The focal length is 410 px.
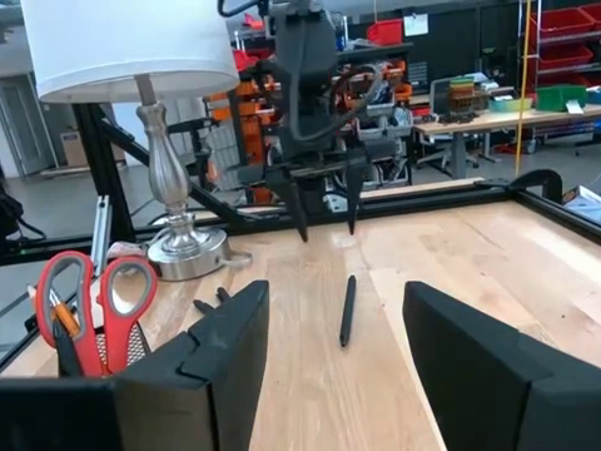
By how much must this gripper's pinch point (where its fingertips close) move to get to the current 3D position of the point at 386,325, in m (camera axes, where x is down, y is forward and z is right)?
(0.084, 0.310, 0.079)

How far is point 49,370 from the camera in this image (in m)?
0.42

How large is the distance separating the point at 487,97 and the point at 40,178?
16.746ft

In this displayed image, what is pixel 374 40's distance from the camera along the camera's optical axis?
226.4 cm

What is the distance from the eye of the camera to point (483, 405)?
6.9cm

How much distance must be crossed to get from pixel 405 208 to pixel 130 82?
0.48 m

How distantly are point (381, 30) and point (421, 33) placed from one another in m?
1.55

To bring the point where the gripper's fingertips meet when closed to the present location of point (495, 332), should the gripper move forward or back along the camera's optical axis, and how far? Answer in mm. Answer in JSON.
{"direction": "back", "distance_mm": 36}

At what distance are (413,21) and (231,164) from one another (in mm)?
2111

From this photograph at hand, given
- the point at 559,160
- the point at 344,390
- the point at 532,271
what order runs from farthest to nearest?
the point at 559,160 → the point at 532,271 → the point at 344,390

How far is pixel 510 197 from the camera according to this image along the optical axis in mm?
726

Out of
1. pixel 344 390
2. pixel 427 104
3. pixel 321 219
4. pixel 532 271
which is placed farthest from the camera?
pixel 427 104

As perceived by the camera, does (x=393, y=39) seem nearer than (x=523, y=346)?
No

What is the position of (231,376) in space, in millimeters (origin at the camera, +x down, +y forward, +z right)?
(25, 68, -12)

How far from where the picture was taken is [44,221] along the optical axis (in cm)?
332.2

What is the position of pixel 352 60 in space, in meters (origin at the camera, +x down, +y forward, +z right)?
(-0.861, 2.125, 0.271)

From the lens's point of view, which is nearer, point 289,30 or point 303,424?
point 303,424

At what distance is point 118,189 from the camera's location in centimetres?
71.5

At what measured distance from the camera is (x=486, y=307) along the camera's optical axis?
1.393 feet

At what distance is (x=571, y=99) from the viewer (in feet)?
7.02

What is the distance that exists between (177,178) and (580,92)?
2339mm

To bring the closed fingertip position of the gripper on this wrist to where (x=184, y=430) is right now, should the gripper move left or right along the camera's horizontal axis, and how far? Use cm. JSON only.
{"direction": "left", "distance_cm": 2.4}

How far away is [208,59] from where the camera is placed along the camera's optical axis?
1.558ft

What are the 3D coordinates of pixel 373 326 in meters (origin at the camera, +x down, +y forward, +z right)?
(0.104, 0.420, 0.076)

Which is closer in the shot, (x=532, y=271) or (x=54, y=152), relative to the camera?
(x=532, y=271)

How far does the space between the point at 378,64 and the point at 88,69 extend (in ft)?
6.26

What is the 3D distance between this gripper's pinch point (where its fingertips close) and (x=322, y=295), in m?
0.39
